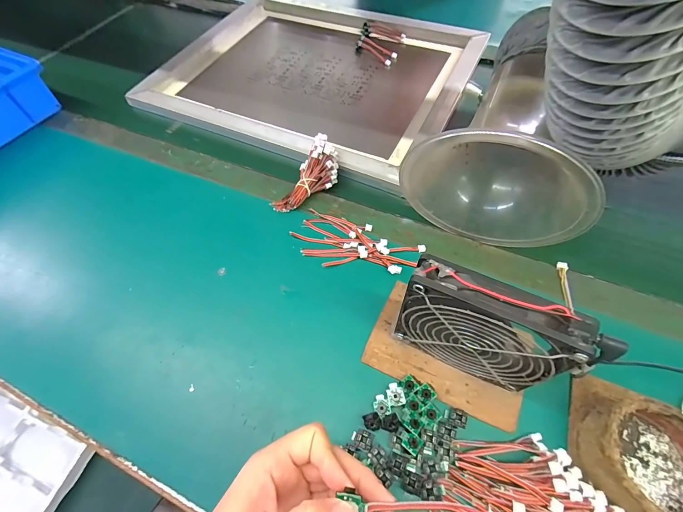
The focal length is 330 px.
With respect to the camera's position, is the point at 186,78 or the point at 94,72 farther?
the point at 94,72

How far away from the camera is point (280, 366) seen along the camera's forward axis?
1.049 ft

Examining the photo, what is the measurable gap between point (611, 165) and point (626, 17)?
0.148 meters

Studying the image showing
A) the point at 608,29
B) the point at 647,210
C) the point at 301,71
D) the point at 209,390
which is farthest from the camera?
the point at 301,71

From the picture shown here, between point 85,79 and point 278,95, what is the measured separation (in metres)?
0.522

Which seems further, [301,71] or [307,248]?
[301,71]

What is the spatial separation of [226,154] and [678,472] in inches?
24.33

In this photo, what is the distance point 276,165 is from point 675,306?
0.531 m

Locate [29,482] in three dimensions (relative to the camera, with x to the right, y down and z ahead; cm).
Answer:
(-48.6, 35.3, 50.8)

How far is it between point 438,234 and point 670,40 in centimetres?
25.3

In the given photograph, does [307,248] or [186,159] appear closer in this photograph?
[307,248]

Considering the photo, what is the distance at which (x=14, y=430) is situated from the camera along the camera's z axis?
53.1 centimetres

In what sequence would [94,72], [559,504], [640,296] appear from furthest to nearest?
[94,72] → [640,296] → [559,504]

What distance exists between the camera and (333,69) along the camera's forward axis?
23.77 inches

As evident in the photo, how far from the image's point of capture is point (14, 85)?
495 mm

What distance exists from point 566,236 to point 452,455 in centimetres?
22.7

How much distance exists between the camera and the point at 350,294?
35.9 cm

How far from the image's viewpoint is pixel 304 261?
0.383 meters

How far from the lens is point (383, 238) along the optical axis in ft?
1.297

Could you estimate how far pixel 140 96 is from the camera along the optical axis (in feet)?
1.799

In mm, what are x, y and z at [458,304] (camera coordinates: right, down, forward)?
(80, 33, 223)

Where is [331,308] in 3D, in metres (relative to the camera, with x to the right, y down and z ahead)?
(-0.011, 0.057, 0.351)

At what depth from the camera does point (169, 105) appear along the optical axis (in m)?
0.544
